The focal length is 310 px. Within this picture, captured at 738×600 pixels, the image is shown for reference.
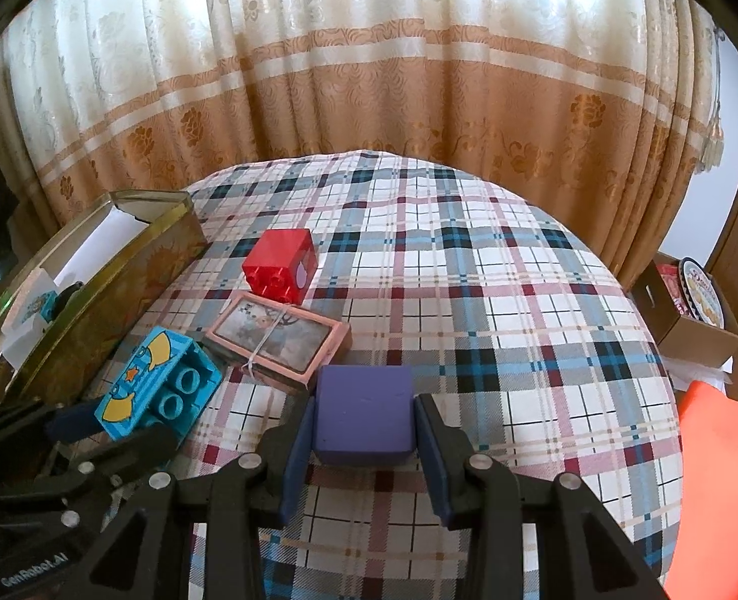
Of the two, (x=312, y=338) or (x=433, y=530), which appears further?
(x=312, y=338)

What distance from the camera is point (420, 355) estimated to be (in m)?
0.152

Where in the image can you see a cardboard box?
(686, 323)

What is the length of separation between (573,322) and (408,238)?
5.04 inches

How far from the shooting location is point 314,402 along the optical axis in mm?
114

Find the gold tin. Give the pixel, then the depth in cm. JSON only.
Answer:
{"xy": [107, 298], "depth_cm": 15.6}

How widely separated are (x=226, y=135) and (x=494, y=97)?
1.732 ft

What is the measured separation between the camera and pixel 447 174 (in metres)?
0.284

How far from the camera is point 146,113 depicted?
1.559 feet

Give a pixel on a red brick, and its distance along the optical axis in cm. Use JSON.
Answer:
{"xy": [281, 268], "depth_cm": 16.5}

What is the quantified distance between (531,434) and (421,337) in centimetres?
7.5

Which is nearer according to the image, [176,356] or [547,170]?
[176,356]

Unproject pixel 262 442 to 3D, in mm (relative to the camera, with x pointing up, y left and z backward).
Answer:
(-43, 33, -84)

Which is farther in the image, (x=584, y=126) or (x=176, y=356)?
(x=584, y=126)

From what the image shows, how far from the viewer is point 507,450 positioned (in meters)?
0.111

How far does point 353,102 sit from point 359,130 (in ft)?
0.170

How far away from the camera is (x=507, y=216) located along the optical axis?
226 mm

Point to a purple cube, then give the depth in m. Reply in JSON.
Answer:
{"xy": [365, 414], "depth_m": 0.110}

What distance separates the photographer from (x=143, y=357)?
0.402 ft

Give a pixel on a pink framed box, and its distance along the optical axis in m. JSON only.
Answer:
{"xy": [278, 341], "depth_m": 0.145}

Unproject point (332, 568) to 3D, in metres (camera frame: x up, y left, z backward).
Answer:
(-0.101, 0.013, -0.084)

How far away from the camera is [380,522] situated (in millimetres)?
97
